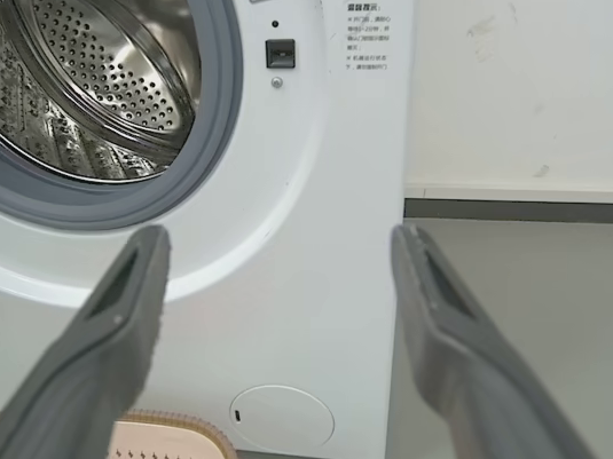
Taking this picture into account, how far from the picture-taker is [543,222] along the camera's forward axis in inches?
44.07

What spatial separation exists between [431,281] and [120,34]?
82.7 centimetres

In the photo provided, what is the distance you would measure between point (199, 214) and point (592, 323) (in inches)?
25.90

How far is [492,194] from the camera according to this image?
109.3 cm

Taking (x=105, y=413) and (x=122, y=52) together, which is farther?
(x=122, y=52)

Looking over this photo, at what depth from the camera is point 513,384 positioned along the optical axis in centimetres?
7.7

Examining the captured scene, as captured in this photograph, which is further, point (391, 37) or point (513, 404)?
point (391, 37)

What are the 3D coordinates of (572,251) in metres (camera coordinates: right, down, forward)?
(0.469, 0.038, 1.035)

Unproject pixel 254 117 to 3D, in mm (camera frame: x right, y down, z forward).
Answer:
(-43, -92, 457)

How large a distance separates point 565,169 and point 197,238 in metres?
0.80

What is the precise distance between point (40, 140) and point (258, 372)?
466 mm

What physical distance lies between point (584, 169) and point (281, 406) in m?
0.76

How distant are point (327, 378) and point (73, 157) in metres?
0.48

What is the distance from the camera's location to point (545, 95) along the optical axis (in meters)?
1.00

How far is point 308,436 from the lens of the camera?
630 millimetres

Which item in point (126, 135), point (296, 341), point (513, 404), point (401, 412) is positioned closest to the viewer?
point (513, 404)

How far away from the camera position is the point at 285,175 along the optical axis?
477mm

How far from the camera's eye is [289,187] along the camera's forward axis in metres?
0.48

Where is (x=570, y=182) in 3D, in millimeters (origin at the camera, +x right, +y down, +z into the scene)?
(485, -88, 1075)

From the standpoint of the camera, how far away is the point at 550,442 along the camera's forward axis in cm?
7.0

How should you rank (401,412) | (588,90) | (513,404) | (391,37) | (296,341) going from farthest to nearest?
(588,90), (401,412), (296,341), (391,37), (513,404)

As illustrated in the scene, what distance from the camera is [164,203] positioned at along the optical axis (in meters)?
0.51
